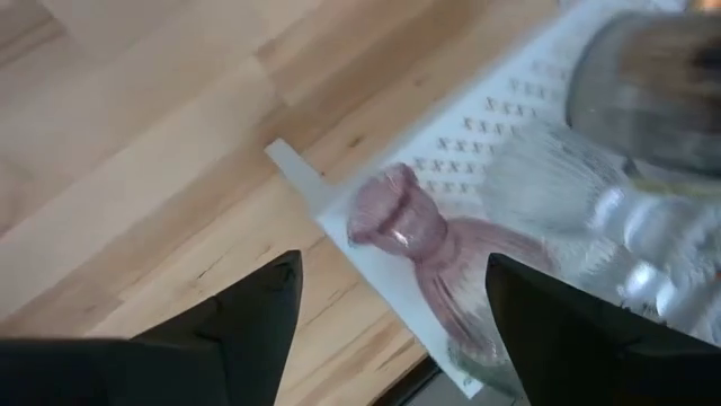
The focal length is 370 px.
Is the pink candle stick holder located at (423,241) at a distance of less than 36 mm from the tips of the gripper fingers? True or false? false
